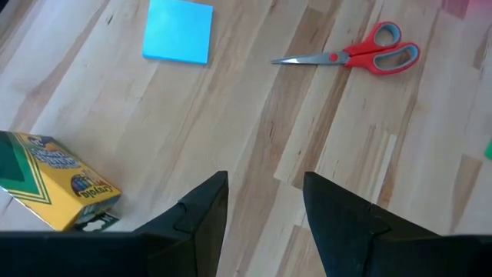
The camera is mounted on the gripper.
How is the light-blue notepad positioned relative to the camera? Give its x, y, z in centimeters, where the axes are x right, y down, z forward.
(-8.6, -12.4, 30.3)
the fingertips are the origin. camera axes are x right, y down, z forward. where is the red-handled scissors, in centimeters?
(14.8, -13.3, 22.0)
